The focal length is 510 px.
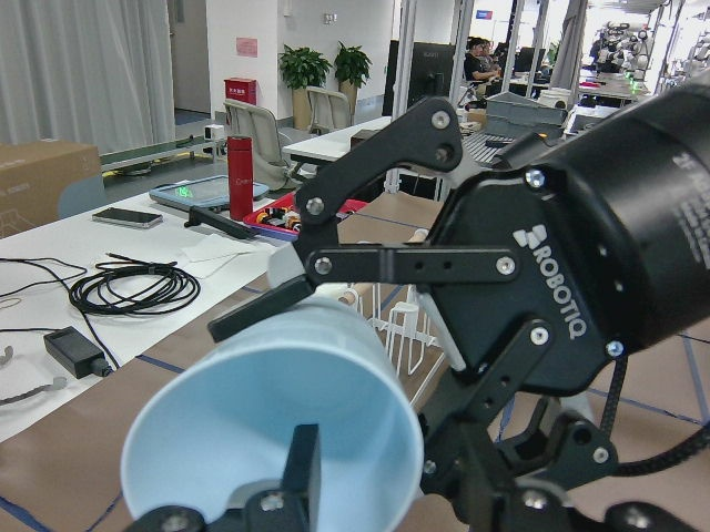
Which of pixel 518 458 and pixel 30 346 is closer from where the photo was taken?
pixel 518 458

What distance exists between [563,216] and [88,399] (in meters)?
0.621

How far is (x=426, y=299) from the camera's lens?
17.1cm

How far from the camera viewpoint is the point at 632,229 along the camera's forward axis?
0.146m

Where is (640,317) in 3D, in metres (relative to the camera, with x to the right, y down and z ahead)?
(0.085, 0.015, 0.155)

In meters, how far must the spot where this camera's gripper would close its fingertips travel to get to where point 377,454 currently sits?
0.021

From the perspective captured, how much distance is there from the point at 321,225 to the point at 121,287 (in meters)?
0.961

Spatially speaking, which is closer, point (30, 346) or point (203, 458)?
point (203, 458)

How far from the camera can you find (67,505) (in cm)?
48.3

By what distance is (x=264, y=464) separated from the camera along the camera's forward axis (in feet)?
0.655

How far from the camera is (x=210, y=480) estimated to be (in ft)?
0.582

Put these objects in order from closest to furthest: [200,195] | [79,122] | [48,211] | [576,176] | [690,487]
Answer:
[576,176], [690,487], [200,195], [48,211], [79,122]

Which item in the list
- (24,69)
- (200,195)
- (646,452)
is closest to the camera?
(646,452)

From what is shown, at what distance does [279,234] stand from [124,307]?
43.5 centimetres

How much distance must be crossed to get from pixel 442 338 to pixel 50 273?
109.8 cm

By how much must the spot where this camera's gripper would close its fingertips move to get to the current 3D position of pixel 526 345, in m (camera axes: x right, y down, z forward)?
(0.042, -0.033, 0.005)

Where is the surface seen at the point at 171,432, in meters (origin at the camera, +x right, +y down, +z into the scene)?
(-0.060, 0.053, 0.166)

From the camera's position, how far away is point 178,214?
4.593 ft

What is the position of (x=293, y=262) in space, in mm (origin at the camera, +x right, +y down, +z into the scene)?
(-21, -2, 168)

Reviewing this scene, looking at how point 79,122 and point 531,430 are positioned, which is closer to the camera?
point 531,430

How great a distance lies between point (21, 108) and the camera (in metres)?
3.352

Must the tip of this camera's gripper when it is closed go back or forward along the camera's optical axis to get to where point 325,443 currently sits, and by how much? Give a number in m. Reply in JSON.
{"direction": "forward", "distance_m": 0.042}

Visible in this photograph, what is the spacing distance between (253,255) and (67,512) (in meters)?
0.771

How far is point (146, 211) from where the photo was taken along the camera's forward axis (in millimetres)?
1407

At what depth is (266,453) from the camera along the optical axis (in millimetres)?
204

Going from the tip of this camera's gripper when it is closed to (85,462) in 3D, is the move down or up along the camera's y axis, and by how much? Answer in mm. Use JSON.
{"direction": "down", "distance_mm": 144}

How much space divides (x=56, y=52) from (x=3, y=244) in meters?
2.990
